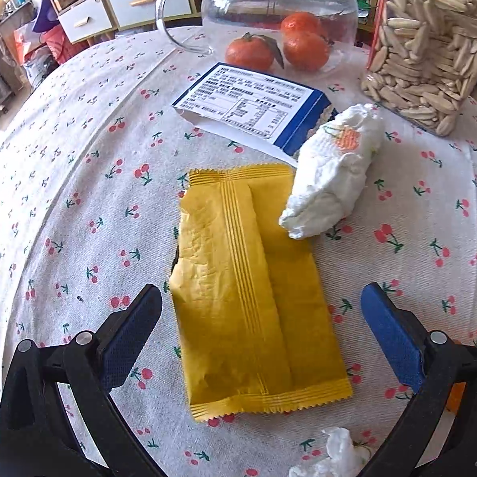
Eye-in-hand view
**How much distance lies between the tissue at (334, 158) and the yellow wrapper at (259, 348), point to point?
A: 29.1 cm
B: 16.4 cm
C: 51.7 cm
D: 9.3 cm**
D

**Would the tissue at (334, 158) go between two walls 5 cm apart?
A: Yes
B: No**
A

